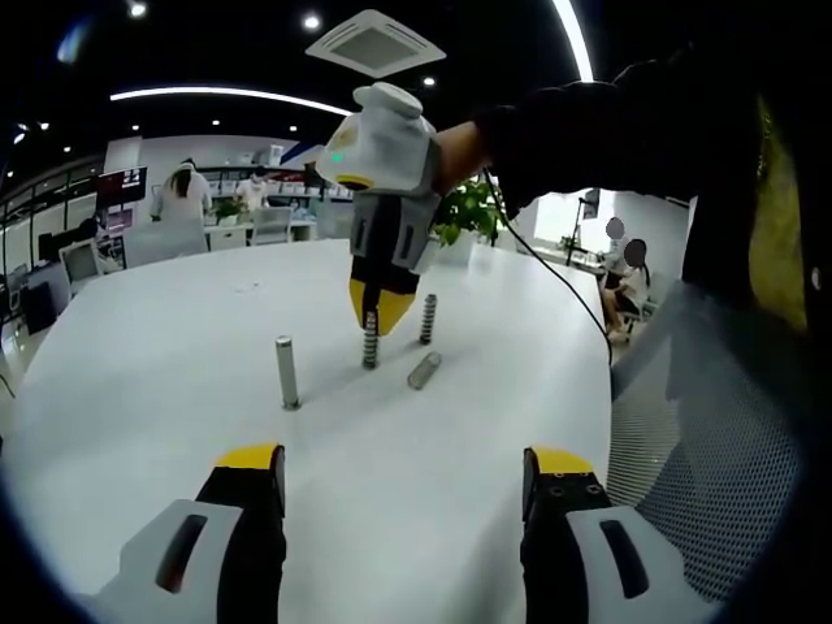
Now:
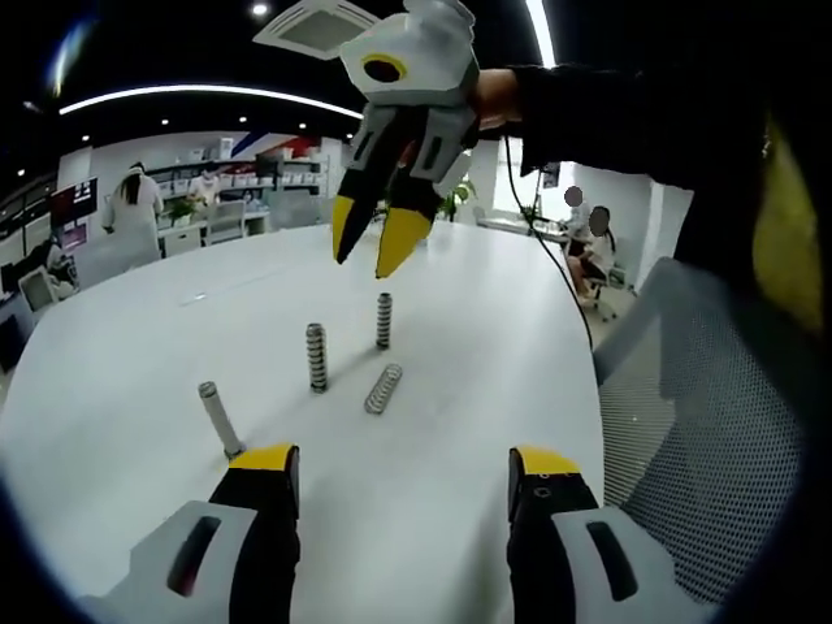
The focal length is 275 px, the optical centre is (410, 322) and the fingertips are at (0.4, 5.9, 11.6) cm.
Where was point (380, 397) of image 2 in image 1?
[420, 377]
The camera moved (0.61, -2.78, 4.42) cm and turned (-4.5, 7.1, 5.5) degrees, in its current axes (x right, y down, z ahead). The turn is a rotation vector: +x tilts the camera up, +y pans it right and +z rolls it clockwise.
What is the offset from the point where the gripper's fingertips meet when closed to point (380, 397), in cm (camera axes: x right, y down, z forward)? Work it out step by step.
Match in image 1: (420, 377)
Lens distortion: small
Without the rotation = (420, 377) rotated by (4.5, -7.1, -5.5) degrees = (390, 355)
Disparity in y = 355 - 397 = -42 px
Pixels from centre = 355 - 322 = 33 px
Depth = (focal length * move down - pixels from centre * move ahead) / disparity = (275 * (-2.78) - 33 * 4.42) / (-42) = (-764.5 - 145.86) / (-42) = -910.36 / (-42) = 21.7 cm
Right of the camera ~ -2.5 cm
Down from the camera ~ 6.1 cm
From the fingertips = (right, down, depth) - fingertips = (-2.5, 6.1, 21.7) - (0.4, 5.9, 11.6) = (-2.9, 0.2, 10.1) cm
Between the fingers? no
